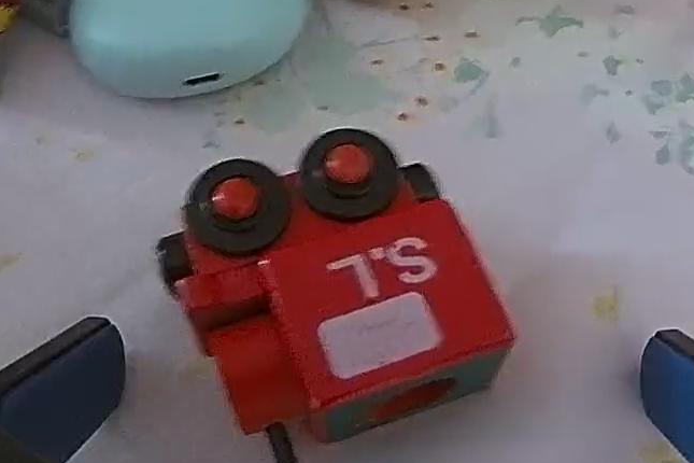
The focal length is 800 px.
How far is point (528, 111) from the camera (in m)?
0.187
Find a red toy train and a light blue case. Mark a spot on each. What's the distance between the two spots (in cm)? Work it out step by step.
Red toy train: at (354, 286), depth ≈ 13.0 cm
Light blue case: at (193, 6), depth ≈ 17.8 cm
Difference in the image plane ≈ 6.7 cm
Depth difference = 17.8 - 13.0 = 4.8 cm
Total distance = sqrt(difference in the image plane^2 + depth difference^2) = sqrt(6.7^2 + 4.8^2) = 8.2 cm
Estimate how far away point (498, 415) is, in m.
0.144
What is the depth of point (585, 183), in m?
0.175
